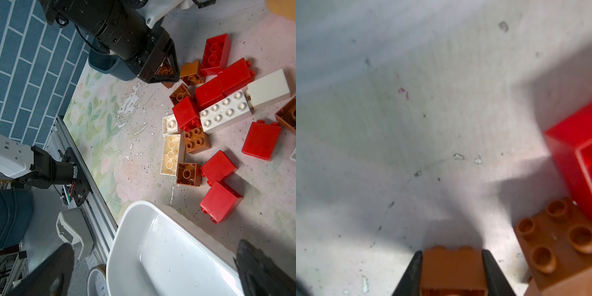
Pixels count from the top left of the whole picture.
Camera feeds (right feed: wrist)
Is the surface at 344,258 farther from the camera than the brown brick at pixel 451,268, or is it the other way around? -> I think the surface at 344,258.
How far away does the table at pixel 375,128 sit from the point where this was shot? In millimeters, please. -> 71 mm from the camera.
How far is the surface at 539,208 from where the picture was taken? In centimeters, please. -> Maybe 7.9 cm.
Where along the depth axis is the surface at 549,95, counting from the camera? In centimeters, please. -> Estimated at 6.3 cm.
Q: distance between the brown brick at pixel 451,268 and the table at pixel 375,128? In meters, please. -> Around 0.070 m, point to point.
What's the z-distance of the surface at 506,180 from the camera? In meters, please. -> Approximately 0.075 m.
